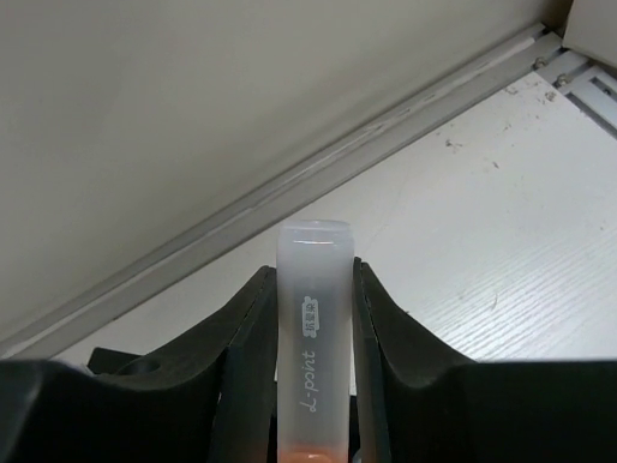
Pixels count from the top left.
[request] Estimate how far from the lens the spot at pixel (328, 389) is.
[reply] It's about 14.3 cm away.
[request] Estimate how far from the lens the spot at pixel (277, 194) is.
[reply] It's about 44.2 cm away.
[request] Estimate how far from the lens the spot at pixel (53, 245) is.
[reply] It's about 38.4 cm away.
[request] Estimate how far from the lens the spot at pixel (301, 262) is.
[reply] It's about 14.0 cm away.
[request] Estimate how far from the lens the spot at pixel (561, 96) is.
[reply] It's about 40.4 cm away.
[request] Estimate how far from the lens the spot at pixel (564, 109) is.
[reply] It's about 39.8 cm away.
